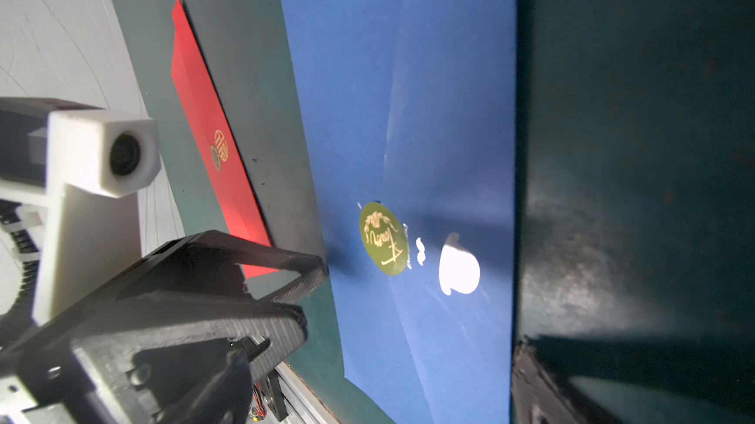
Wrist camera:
If air were blown at the red envelope at (190, 75) from the photo's middle outward, which way would the red envelope at (190, 75) be pushed, right or left?
A) right B) left
B) left
After mirroring the image left-to-right, would the red envelope at (190, 75) sit to the right or left of the blue envelope at (400, 17)?
A) right B) left
A) right
Tearing strips off a print of this image starting at its top, which of the green seal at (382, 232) or the blue envelope at (400, 17) is torn away first?
A) the blue envelope B) the green seal
A) the blue envelope
If pixels are streamed from the bottom row upward, does the green seal arrive after the red envelope at (190, 75)?
A) yes B) no
B) no
